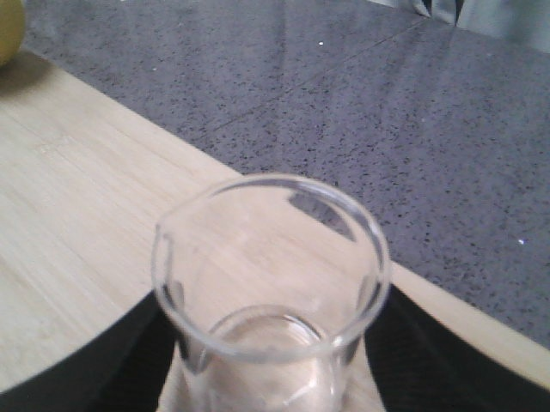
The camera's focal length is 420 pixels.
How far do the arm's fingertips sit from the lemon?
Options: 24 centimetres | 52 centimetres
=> 24 centimetres
